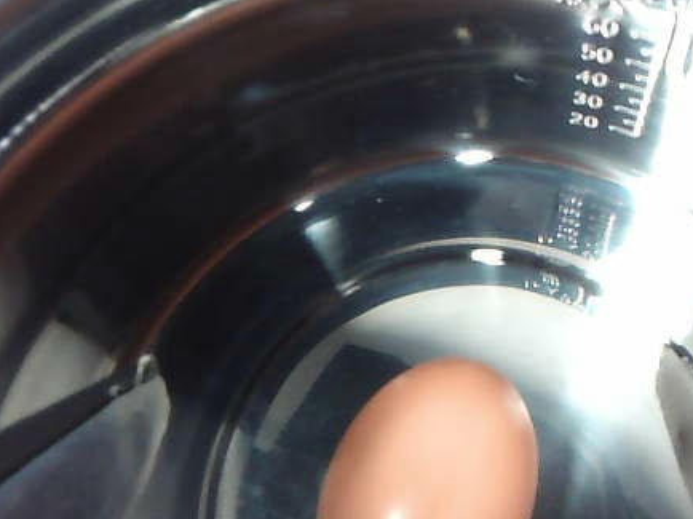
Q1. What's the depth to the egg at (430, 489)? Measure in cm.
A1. 13.8

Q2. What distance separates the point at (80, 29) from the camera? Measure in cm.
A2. 14.5

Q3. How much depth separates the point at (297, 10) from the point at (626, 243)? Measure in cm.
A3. 3.1

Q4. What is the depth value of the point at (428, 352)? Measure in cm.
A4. 20.3

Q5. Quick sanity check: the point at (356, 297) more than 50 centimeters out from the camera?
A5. no

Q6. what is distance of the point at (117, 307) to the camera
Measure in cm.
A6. 17.7

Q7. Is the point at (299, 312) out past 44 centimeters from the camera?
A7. no

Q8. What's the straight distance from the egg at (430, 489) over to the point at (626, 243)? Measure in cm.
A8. 8.7

